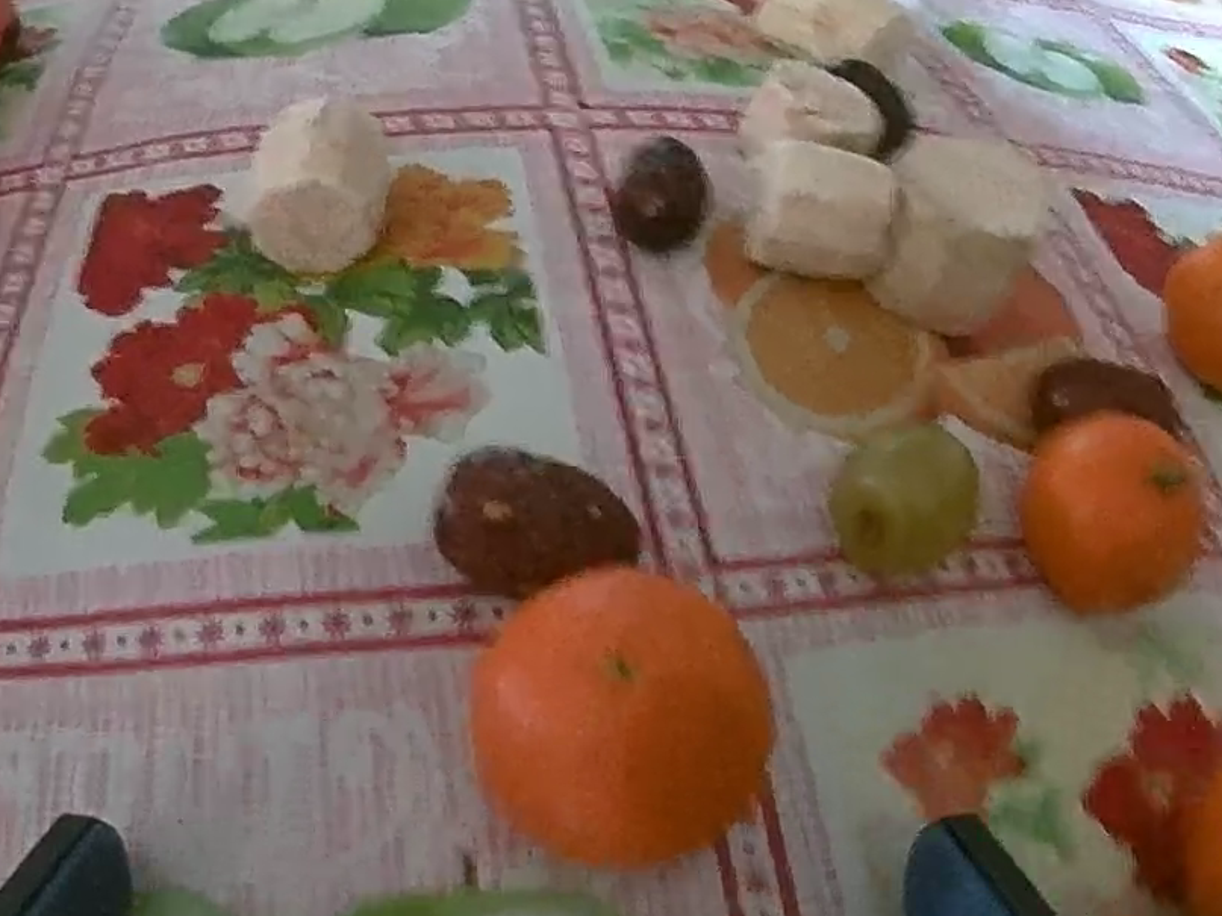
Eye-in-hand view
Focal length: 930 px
Suppose the big orange at pixel (617, 701) leans over sideways onto the grape at pixel (910, 489). Which side of the big orange at pixel (617, 701) should be propped, left or right, camera's view?
A) left B) right
B)
On the horizontal interval spanning the centers of the grape at pixel (910, 489) and the big orange at pixel (617, 701), which end, left or right, is the grape at pixel (910, 489) at?
A) left B) right
B)
Were the photo reflected across its vertical midline, where would the tangerine at pixel (1113, 489) end up, left or right?
A) right B) left
B)
